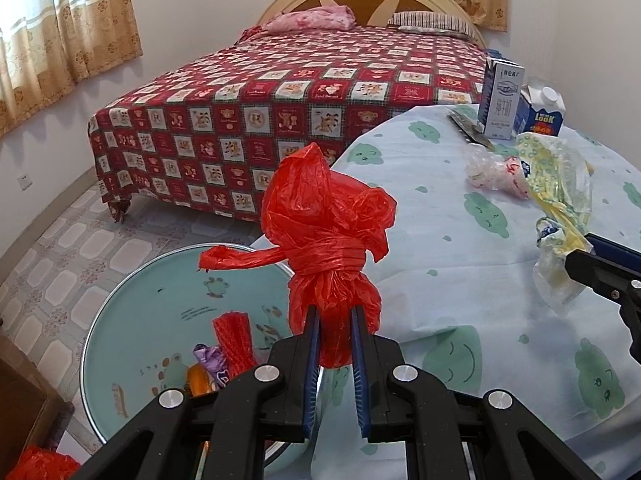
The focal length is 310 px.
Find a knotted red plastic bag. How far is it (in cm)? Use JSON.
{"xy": [321, 217], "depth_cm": 12.4}
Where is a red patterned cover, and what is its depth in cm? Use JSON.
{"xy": [201, 138], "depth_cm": 85.0}
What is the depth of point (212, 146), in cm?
86.0
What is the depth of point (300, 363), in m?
0.085
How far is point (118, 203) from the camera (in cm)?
122.7
